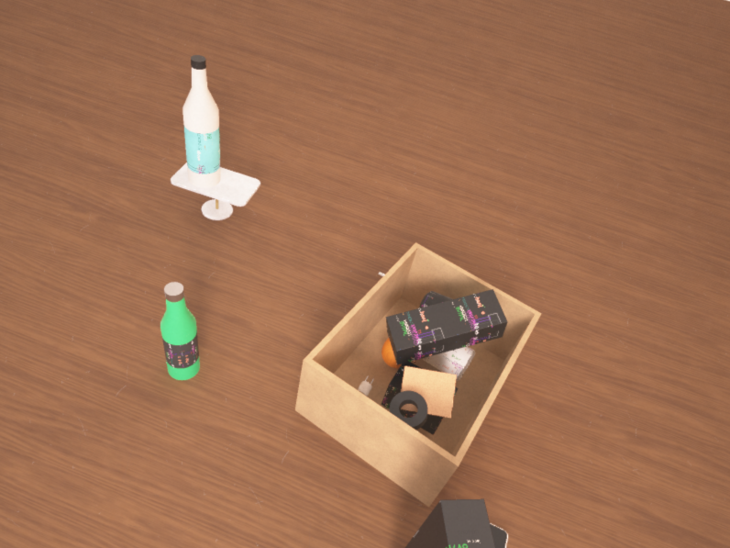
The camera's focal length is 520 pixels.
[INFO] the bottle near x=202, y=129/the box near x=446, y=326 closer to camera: box
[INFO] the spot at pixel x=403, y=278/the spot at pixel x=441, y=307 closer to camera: spot at pixel x=441, y=307
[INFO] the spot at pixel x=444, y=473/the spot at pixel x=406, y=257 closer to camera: spot at pixel x=444, y=473
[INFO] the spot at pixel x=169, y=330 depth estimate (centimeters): 89.3
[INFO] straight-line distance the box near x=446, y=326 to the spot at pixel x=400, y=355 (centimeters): 10.1
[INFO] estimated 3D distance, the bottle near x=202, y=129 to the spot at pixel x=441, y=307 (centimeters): 64.8
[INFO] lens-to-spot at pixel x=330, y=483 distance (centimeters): 91.0
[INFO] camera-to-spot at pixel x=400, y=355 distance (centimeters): 96.2
